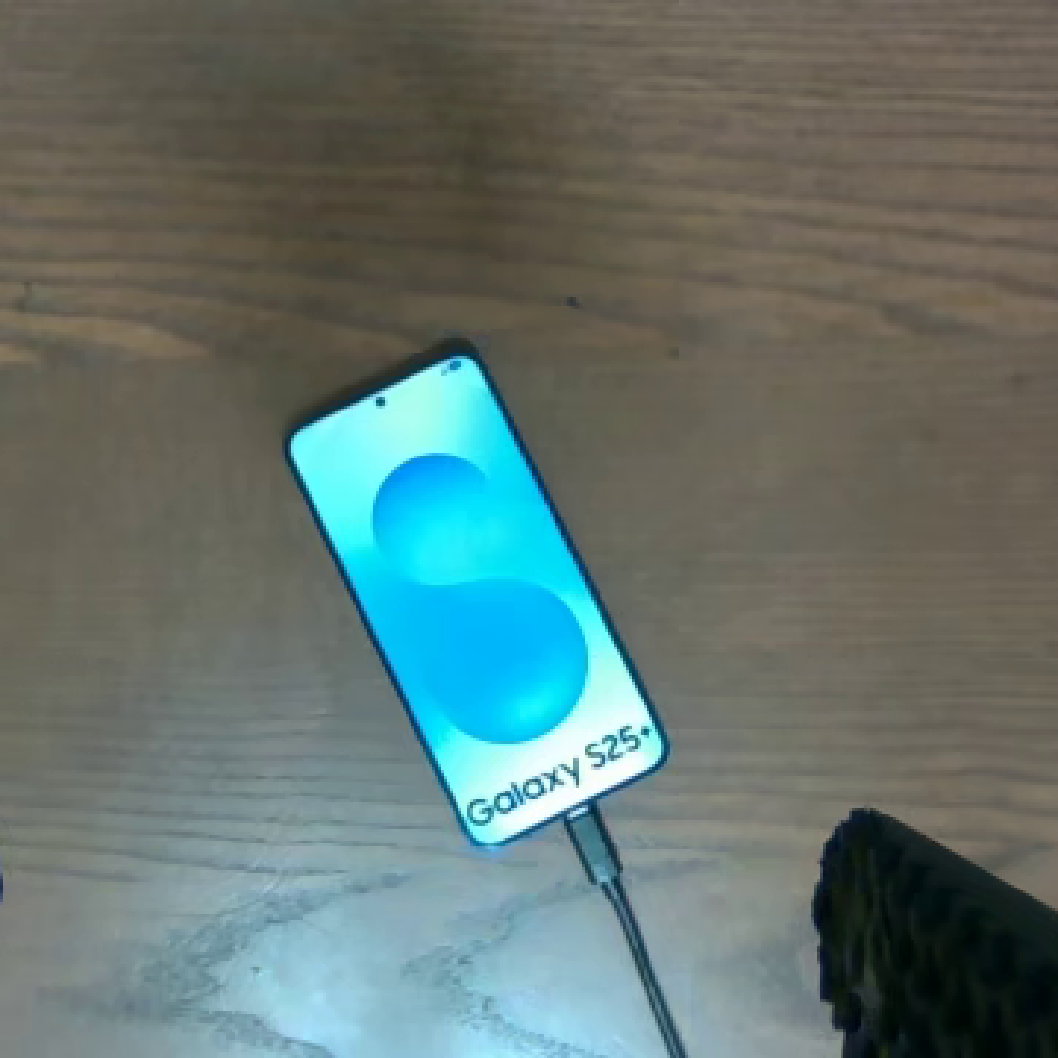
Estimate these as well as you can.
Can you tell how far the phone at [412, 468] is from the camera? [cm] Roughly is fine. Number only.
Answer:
33
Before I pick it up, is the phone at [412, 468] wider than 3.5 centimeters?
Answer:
Yes.
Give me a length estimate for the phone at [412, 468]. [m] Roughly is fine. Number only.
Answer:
0.16
